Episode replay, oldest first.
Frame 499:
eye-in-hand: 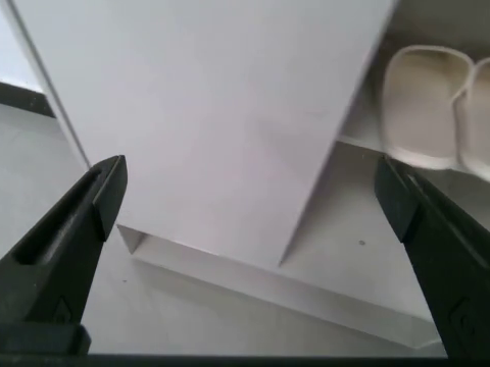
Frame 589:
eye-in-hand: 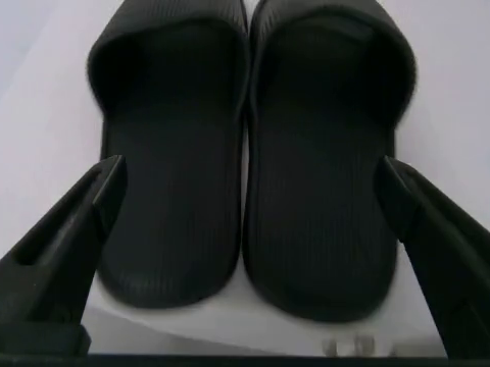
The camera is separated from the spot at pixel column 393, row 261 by 18 centimetres.
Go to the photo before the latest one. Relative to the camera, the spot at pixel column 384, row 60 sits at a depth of 38 centimetres.
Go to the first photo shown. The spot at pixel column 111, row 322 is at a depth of 54 centimetres.
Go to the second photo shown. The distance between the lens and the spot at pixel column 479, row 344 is 8 centimetres.
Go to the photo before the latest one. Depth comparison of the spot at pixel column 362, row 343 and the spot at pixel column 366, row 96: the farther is the spot at pixel column 362, row 343.
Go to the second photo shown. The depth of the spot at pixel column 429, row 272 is 9 centimetres.
